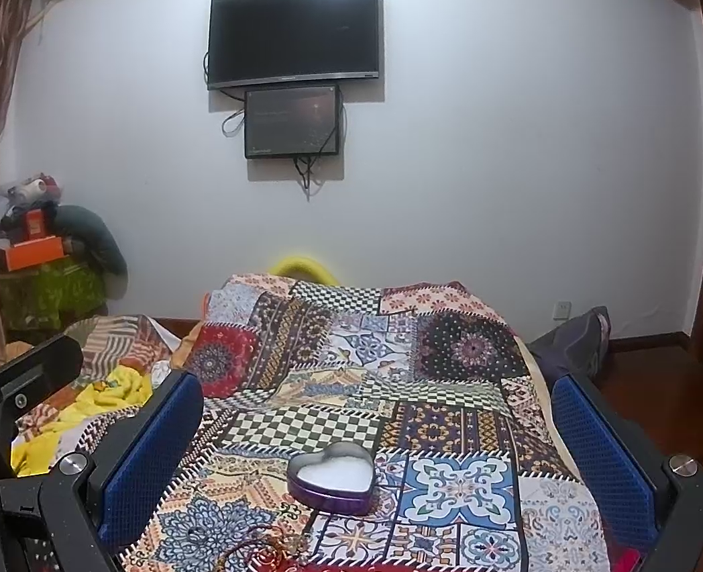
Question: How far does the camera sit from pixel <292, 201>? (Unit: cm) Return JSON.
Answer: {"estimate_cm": 172.9}

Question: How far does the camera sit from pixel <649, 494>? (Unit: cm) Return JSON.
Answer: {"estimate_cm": 6.0}

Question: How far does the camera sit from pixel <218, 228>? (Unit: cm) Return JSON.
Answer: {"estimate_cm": 178.0}

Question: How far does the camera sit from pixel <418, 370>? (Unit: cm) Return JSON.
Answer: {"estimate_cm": 86.3}

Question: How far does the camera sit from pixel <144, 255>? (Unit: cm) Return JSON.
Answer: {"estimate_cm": 183.4}

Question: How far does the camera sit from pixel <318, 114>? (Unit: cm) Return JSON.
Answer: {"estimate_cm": 154.8}

